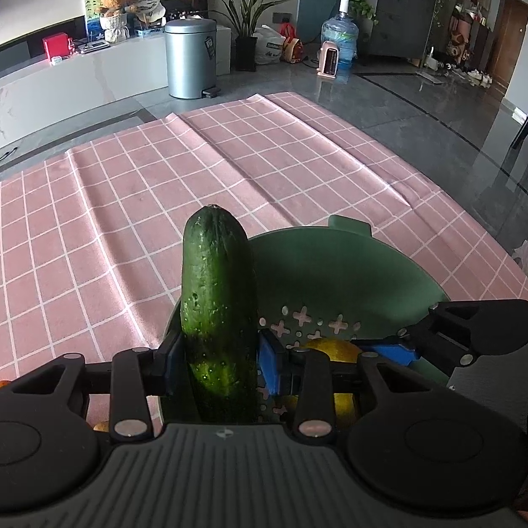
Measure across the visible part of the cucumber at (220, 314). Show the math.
True span ≈ 3.3 cm
Endpoints: (180, 314), (257, 314)
Apparent span = 257 - 180 = 77 px
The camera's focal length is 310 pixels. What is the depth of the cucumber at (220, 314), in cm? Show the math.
Depth = focal length · true span / apparent span = 310 · 3.3 / 77 = 13.3 cm
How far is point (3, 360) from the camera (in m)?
0.218
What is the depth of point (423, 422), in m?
0.054
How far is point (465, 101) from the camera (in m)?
2.037
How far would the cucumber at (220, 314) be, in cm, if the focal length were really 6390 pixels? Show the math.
Depth = focal length · true span / apparent span = 6390 · 3.3 / 77 = 273.9 cm
